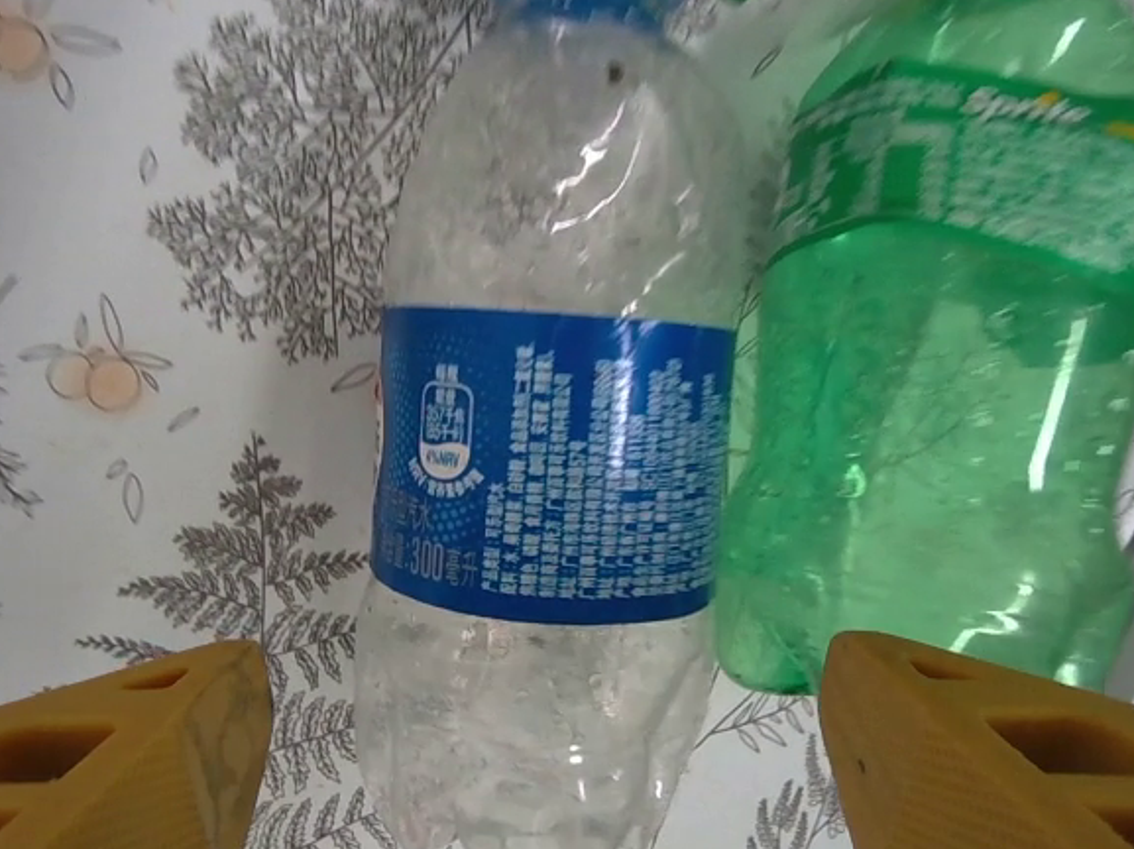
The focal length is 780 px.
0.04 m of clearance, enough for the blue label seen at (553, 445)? No
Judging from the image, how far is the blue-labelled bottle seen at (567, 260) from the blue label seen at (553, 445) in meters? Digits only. 0.025
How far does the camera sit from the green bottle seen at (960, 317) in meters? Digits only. 0.110
